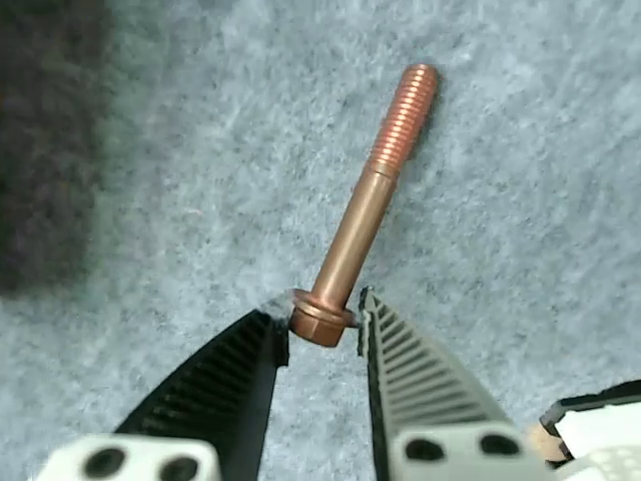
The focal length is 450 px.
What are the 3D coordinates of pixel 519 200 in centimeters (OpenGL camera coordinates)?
(5.9, 1.2, -13.6)

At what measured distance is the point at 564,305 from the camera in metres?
0.157

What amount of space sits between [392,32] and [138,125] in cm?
6.9

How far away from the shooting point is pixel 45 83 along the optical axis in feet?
0.368

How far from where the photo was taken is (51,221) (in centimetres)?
13.0

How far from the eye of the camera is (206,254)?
13.8 centimetres

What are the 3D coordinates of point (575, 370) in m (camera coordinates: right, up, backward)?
(0.098, -0.049, -0.174)

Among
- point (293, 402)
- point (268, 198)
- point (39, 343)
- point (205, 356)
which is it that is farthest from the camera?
point (293, 402)

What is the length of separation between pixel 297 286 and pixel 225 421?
6.4cm

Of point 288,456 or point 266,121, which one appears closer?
point 266,121

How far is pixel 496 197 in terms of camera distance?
13.5cm

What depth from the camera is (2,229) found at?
13.1 cm

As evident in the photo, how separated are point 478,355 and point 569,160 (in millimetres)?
75

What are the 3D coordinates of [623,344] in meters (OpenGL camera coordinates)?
(0.113, -0.038, -0.169)

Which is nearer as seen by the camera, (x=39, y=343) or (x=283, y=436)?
(x=39, y=343)

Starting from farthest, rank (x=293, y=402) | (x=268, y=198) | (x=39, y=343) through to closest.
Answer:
(x=293, y=402)
(x=39, y=343)
(x=268, y=198)

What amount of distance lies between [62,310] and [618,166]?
176 millimetres

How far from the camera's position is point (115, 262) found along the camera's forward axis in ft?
0.452

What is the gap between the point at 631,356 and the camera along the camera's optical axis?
0.564ft

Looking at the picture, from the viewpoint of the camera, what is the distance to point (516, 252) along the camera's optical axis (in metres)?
0.145

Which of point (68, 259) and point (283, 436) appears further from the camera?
point (283, 436)

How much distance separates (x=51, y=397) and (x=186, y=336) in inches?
2.30

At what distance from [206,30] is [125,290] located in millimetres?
82
